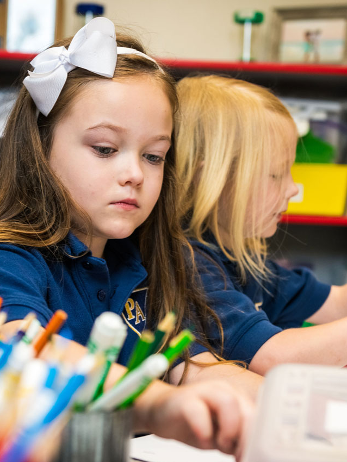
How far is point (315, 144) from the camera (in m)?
2.090
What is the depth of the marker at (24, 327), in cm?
42.9
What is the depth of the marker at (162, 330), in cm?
38.6
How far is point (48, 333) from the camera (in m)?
0.399
